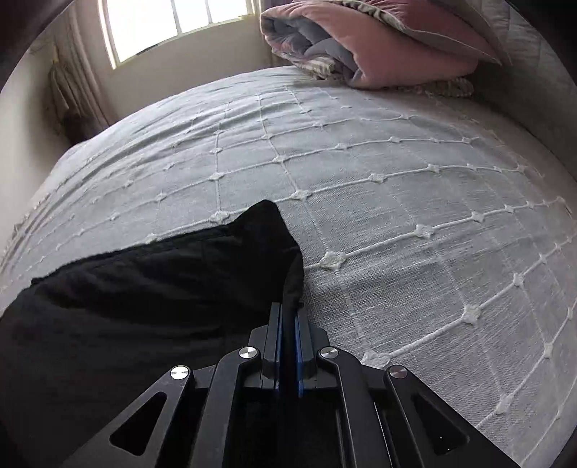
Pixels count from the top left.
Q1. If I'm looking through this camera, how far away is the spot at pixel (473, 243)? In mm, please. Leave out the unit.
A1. 117

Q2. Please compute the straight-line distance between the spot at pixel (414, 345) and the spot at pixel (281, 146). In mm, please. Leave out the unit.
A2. 212

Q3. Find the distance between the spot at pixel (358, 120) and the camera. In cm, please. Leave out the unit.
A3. 24.7

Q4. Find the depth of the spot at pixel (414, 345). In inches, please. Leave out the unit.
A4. 3.5

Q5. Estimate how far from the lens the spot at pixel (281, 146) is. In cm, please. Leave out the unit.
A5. 21.4

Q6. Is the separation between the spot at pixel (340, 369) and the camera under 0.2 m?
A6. Yep

